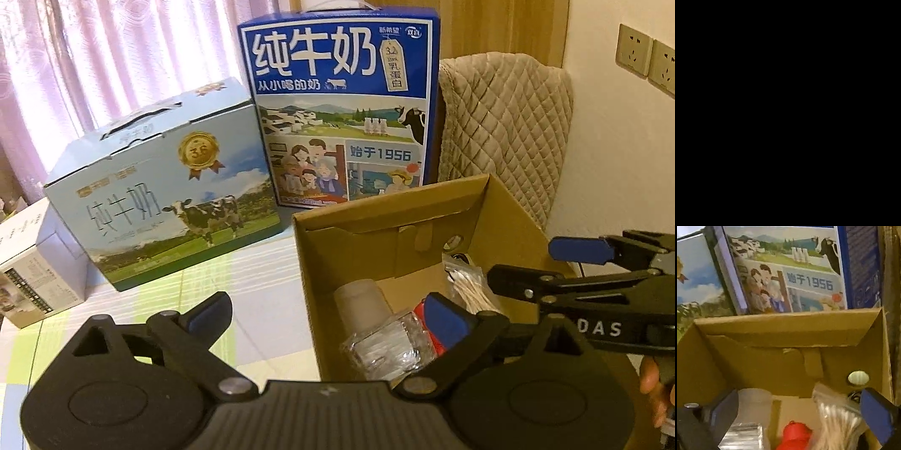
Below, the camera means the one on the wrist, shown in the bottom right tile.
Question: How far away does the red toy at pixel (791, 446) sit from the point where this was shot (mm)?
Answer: About 256 mm.

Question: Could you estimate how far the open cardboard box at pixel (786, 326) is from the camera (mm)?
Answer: About 276 mm.

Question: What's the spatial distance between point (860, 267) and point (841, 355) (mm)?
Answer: About 118 mm.

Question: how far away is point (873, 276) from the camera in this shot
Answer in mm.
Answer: About 365 mm.

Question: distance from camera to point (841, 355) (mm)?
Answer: About 287 mm.

